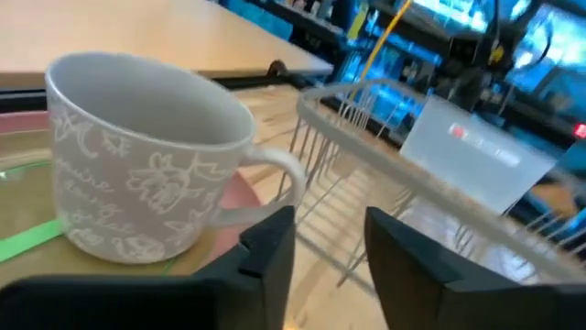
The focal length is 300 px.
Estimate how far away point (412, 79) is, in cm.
52.4
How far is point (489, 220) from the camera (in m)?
0.170
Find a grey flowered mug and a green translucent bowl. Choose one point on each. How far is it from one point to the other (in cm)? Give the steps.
Grey flowered mug: at (137, 165), depth ≈ 13.2 cm
Green translucent bowl: at (22, 240), depth ≈ 17.4 cm
Gap across the image ≈ 10.2 cm
Depth gap = 17.4 - 13.2 = 4.2 cm
Distance = √(gap across the image² + depth gap²) = √(10.2² + 4.2²) = 11.0 cm
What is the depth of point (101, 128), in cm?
12.3
